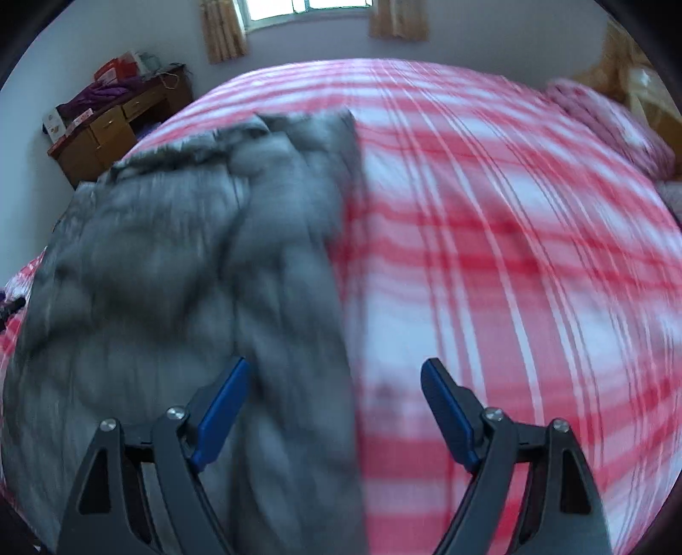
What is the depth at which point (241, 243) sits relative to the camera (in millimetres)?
154

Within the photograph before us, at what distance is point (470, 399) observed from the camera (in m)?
0.076

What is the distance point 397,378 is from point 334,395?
3.5 centimetres

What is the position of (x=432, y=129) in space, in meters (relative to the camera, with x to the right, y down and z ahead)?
(0.129, -0.210, 0.277)

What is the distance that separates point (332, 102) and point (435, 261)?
0.375m

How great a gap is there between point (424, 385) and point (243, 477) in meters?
0.094

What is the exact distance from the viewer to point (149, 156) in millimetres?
286

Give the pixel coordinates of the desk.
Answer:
(114, 119)

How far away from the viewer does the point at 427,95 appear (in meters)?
0.385

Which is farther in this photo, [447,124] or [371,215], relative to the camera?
[447,124]

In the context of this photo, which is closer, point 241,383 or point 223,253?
point 241,383

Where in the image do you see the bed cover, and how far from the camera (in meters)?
(489, 265), 0.155 meters

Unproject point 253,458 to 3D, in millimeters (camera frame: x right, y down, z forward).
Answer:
(-36, 76, 98)

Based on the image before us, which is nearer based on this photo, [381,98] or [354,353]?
[354,353]

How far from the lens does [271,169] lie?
0.633 feet

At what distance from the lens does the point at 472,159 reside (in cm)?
23.0

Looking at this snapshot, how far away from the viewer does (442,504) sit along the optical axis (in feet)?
0.271

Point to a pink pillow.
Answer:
(614, 127)

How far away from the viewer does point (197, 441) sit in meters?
0.061

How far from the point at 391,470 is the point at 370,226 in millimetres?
153
